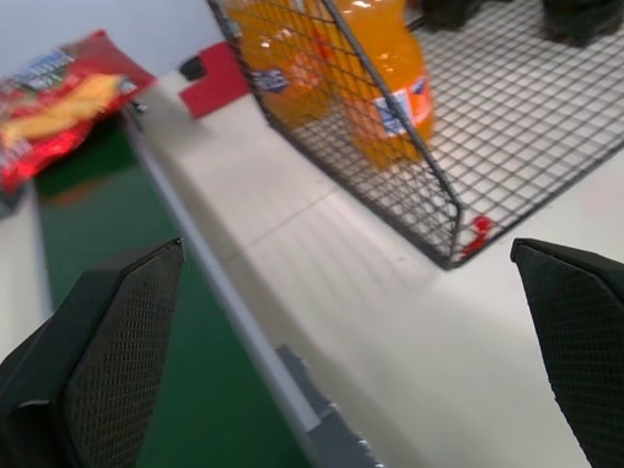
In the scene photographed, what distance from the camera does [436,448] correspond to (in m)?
0.218

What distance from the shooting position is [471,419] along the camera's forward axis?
0.727 ft

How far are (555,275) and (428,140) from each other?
27.2cm

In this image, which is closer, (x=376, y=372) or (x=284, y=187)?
(x=376, y=372)

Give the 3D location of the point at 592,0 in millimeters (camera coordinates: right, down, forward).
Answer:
(205, -171, 345)

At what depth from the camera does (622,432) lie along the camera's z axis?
71mm

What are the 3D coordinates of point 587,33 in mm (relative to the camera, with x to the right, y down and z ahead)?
(212, -154, 364)

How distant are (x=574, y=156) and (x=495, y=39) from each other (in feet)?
0.540

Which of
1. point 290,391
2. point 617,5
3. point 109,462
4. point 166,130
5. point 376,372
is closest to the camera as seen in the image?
point 109,462

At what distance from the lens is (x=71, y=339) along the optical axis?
6.3cm

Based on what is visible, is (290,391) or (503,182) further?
(503,182)

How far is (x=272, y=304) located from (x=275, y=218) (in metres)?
0.077

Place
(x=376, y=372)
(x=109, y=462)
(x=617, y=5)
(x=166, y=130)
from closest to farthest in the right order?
(x=109, y=462) → (x=376, y=372) → (x=617, y=5) → (x=166, y=130)

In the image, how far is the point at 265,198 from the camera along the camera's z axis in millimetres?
378

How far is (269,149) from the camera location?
42.4 centimetres

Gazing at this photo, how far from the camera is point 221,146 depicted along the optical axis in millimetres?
454

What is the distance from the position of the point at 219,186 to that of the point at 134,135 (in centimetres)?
9.0

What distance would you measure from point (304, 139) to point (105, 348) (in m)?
0.354

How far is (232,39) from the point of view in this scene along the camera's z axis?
34.8 centimetres

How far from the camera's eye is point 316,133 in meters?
0.405

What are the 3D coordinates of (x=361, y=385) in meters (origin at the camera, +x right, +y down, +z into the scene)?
(0.025, 0.077, 0.249)

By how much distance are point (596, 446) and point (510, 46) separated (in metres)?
0.396

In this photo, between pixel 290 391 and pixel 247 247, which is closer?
pixel 290 391
